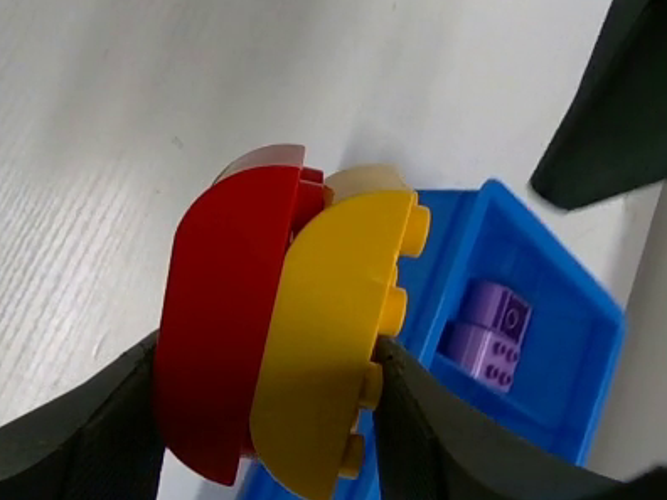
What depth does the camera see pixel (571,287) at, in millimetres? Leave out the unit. 423
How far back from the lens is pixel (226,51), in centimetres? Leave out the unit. 32.7
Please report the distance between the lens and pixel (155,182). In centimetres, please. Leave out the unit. 30.7
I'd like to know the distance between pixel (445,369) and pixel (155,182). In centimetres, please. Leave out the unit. 20.4
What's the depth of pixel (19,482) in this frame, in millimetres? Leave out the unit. 66
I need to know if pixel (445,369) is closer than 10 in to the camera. No.
